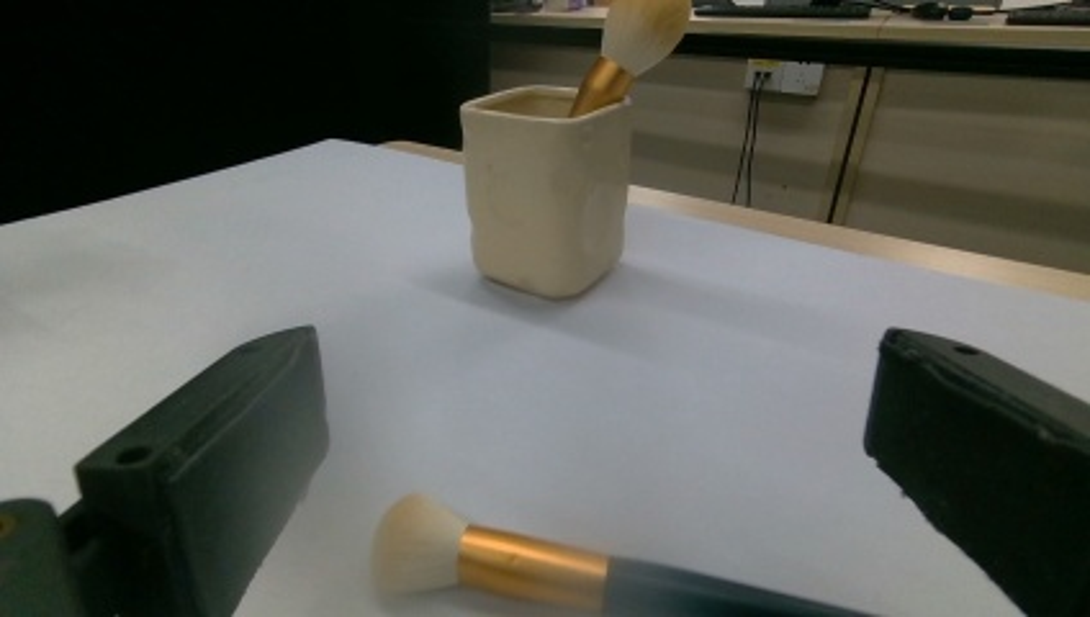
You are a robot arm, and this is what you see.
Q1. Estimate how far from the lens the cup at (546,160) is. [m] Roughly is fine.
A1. 0.29m

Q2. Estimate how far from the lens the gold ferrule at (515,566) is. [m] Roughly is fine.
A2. 0.17m

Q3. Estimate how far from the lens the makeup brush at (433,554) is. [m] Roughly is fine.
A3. 0.17m

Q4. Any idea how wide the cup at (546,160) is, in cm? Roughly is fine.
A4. 9cm

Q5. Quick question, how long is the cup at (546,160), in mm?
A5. 135mm

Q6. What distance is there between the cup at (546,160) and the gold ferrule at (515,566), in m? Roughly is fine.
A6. 0.20m

